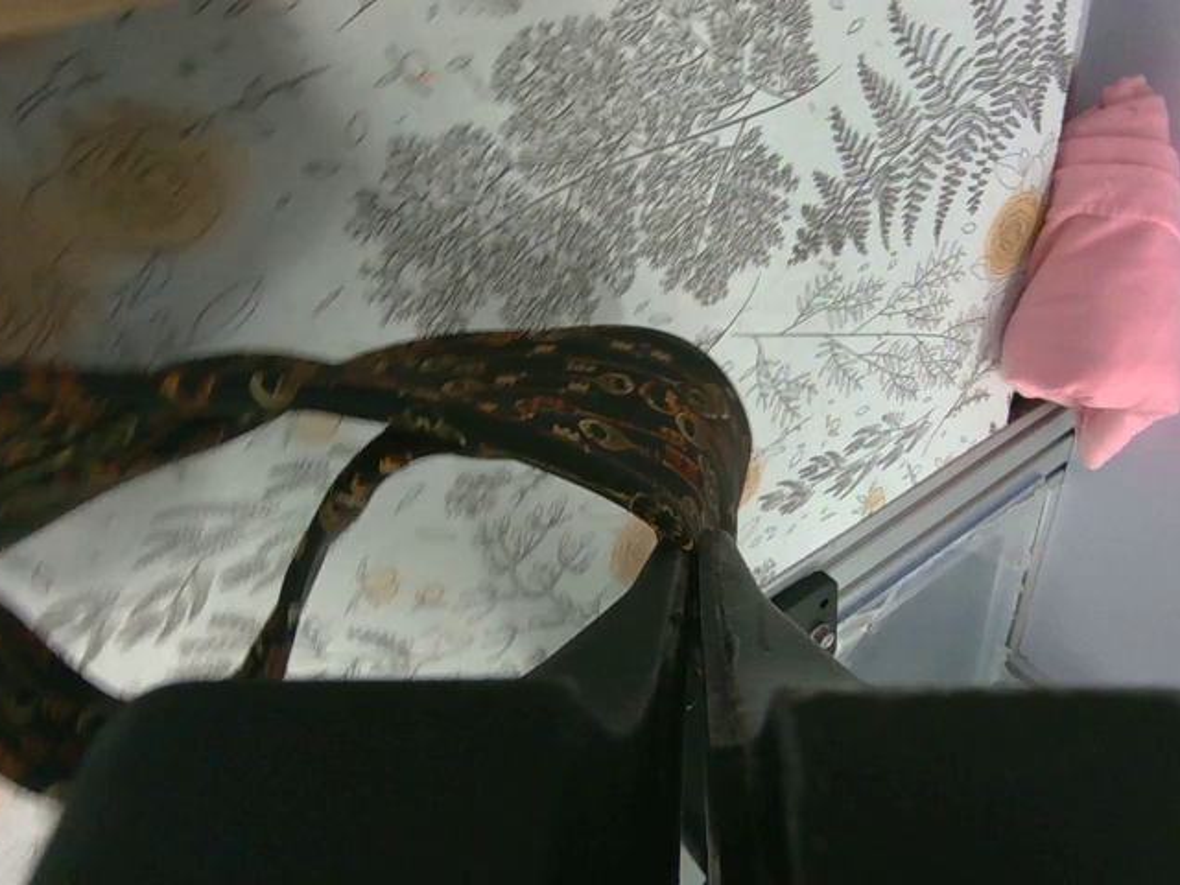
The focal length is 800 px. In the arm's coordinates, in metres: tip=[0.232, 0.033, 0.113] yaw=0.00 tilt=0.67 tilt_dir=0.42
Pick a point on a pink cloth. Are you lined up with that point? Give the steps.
Pink cloth: pixel (1094, 332)
Where the gripper would land if lowered straight down: (464, 330)
Gap right in the picture ≈ 0.262 m
Gap up in the picture ≈ -0.062 m
Picture right, in the arm's axes = (cos(yaw), sin(yaw)) = (cos(0.00), sin(0.00)) = (1.000, 0.000)
Picture up, in the arm's axes = (-sin(yaw), cos(yaw)) = (0.000, 1.000)
Move = gap right · picture right + gap up · picture up = 0.262 · (1.000, 0.000) + (-0.062) · (0.000, 1.000) = (0.262, -0.062) m
Target = tip + move = (0.232, 0.033) + (0.262, -0.062) = (0.494, -0.029) m
Length of the move = √(0.262² + (-0.062)²) = 0.269 m
Lined up (within 0.02 m)? 0.269 ≥ 0.02, so no
